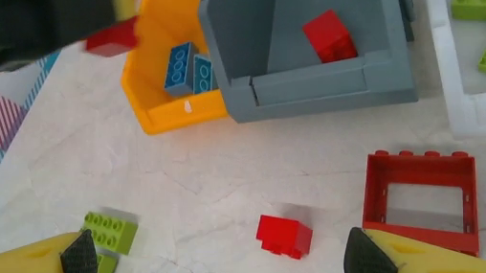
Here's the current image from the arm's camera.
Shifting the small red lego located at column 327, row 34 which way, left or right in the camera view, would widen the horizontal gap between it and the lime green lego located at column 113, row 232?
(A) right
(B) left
(A) right
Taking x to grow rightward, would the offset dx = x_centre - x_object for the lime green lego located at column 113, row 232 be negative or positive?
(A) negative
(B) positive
(B) positive
